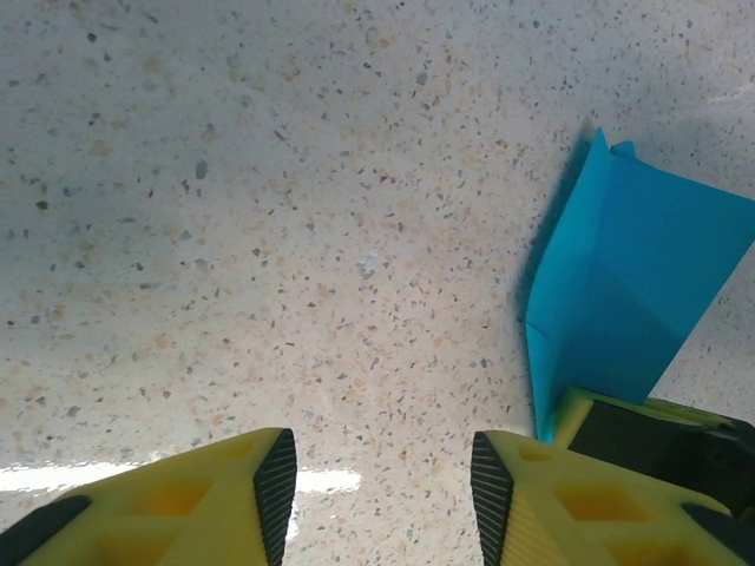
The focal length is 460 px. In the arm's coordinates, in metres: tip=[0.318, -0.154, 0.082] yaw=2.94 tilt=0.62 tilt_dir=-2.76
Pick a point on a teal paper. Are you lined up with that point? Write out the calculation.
Teal paper: pixel (645, 244)
Where the gripper would land if lowered vertically: (275, 357)
Gap right in the picture ≈ 0.179 m
Gap up in the picture ≈ 0.033 m
Picture right, in the arm's axes = (cos(yaw), sin(yaw)) = (cos(2.94), sin(2.94)) = (-0.980, 0.200)
Picture up, in the arm's axes = (-sin(yaw), cos(yaw)) = (-0.200, -0.980)
Move = gap right · picture right + gap up · picture up = 0.179 · (-0.980, 0.200) + 0.033 · (-0.200, -0.980) = (-0.182, 0.003) m
Goal = tip + move = (0.318, -0.154) + (-0.182, 0.003) = (0.136, -0.151) m
Distance to move = √((-0.182)² + 0.003²) = 0.182 m
Lined up (within 0.02 m)? 0.182 ≥ 0.02, so no
